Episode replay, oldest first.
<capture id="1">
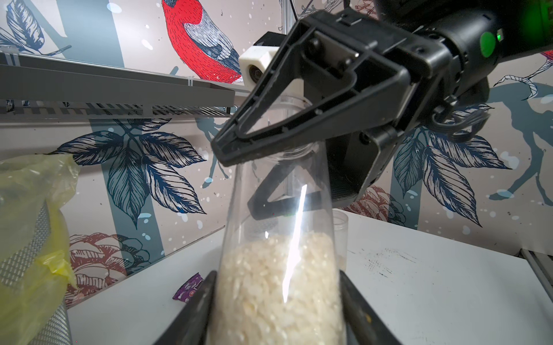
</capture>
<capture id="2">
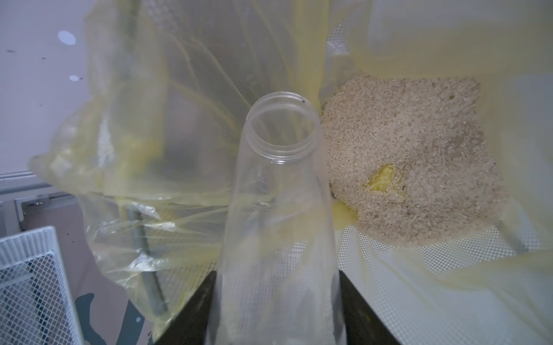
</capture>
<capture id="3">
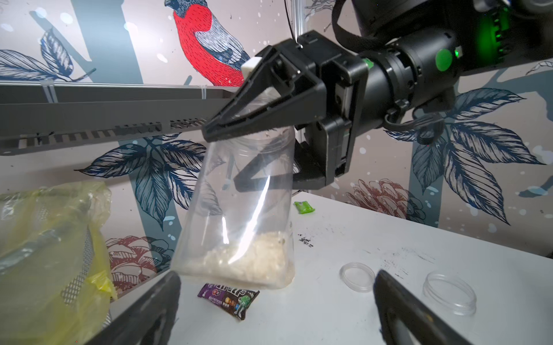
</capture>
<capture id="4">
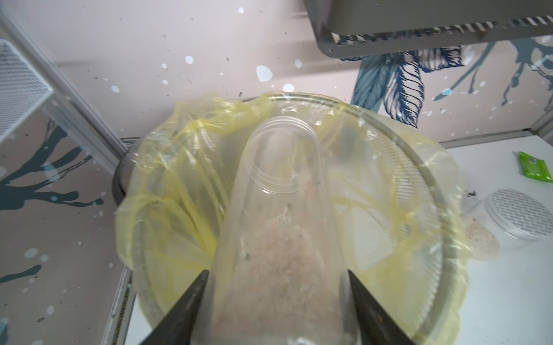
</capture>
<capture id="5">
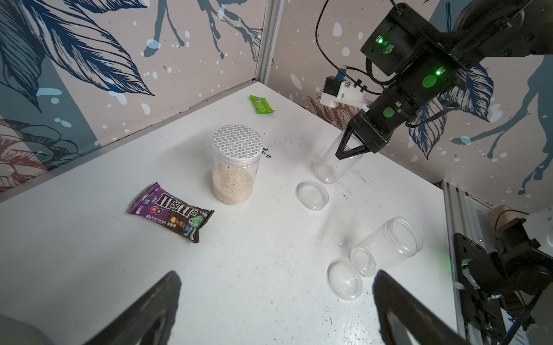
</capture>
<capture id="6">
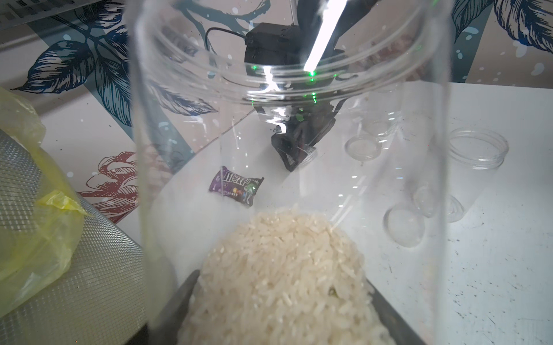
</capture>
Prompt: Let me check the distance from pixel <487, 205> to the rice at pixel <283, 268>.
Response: 37.7 cm

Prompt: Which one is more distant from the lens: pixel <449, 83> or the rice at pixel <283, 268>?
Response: pixel <449, 83>

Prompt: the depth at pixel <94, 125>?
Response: 41.3 cm

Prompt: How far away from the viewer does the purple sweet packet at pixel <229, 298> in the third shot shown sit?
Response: 38.7 cm

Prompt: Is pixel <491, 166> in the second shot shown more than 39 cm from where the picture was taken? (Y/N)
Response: N

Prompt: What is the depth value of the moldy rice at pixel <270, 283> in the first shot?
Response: 6.7 cm

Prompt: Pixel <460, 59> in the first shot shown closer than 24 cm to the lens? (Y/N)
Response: Y

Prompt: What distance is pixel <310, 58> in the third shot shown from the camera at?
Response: 12.2 cm

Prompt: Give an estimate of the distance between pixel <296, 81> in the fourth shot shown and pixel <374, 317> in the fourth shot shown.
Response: 40.4 cm

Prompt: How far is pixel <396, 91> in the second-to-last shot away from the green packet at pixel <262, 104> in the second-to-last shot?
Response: 40.4 cm

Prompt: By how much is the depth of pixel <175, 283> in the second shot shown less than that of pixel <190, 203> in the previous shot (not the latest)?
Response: 22.7 cm

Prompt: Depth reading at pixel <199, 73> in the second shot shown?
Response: 10.8 cm

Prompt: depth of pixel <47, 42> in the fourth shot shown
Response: 29.0 cm

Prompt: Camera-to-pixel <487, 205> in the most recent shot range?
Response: 28.4 cm

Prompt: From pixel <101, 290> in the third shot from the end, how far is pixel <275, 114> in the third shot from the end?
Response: 46.7 cm

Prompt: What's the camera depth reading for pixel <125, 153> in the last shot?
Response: 46.5 cm

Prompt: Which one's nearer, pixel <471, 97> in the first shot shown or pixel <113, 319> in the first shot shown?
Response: pixel <471, 97> in the first shot shown

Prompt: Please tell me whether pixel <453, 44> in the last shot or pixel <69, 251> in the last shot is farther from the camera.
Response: pixel <453, 44> in the last shot

